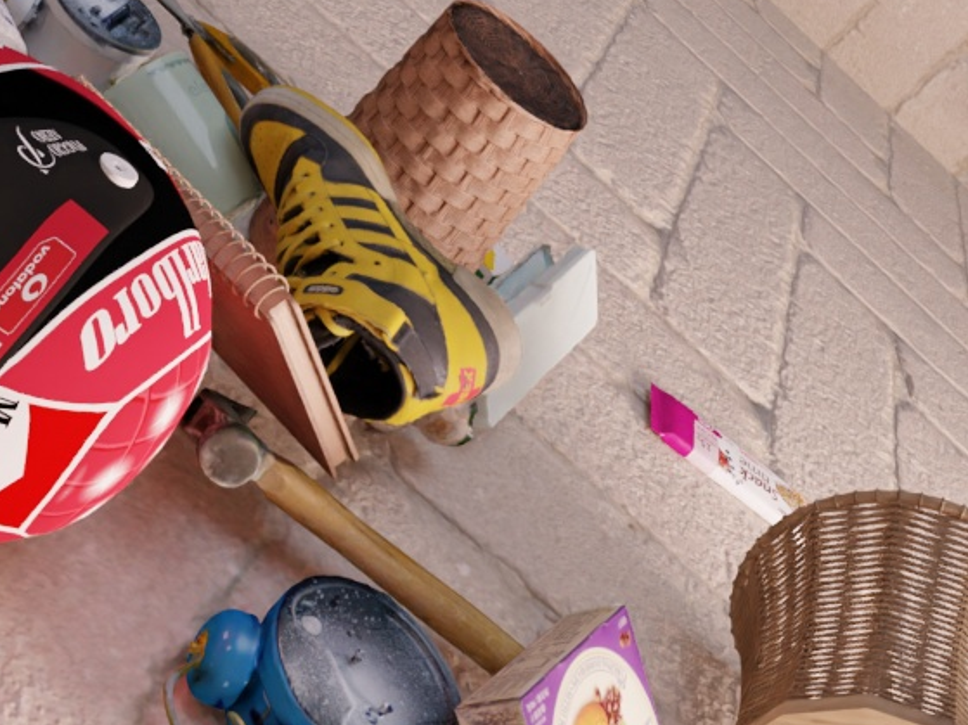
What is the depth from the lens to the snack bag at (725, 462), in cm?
134.8
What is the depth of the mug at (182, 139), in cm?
102.3
